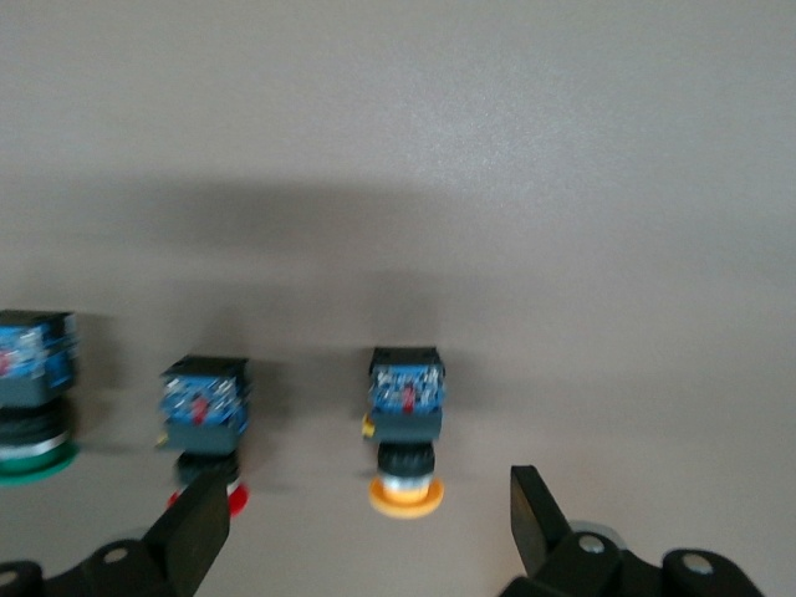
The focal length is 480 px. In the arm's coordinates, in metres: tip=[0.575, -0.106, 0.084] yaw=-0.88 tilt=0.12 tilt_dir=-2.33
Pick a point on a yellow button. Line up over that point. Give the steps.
Yellow button: pixel (408, 429)
Where the gripper would land: (374, 391)
Gap right in the picture: about 0.017 m
Gap up in the picture: about -0.019 m
Picture right, in the arm's axes = (cos(yaw), sin(yaw)) = (cos(-0.88), sin(-0.88)) = (0.637, -0.771)
Picture up, in the arm's axes = (-sin(yaw), cos(yaw)) = (0.771, 0.637)
Move = gap right * picture right + gap up * picture up = 0.017 * (0.637, -0.771) + (-0.019) * (0.771, 0.637) = (-0.004, -0.025) m
Goal = tip + move = (0.575, -0.106) + (-0.004, -0.025) = (0.571, -0.131) m
Distance to move = sqrt((-0.004)^2 + (-0.025)^2) = 0.025 m
Lined up before moving (within 0.02 m)? 0.025 >= 0.02, so no
